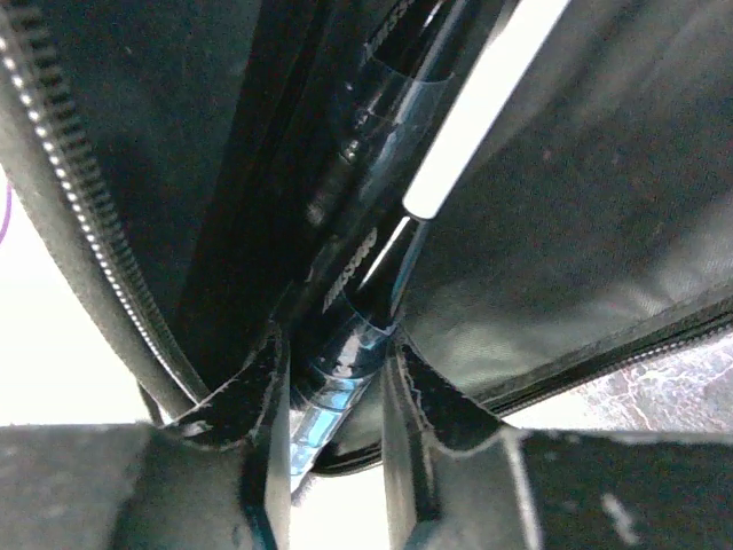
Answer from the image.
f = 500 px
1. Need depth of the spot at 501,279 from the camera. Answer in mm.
150 mm.
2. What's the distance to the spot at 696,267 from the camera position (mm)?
118 mm.
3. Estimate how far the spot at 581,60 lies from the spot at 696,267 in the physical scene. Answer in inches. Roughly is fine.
2 in.
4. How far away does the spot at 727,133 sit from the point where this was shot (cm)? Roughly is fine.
11 cm.
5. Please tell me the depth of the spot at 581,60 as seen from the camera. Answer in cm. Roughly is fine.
13 cm.
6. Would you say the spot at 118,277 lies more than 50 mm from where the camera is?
Yes.
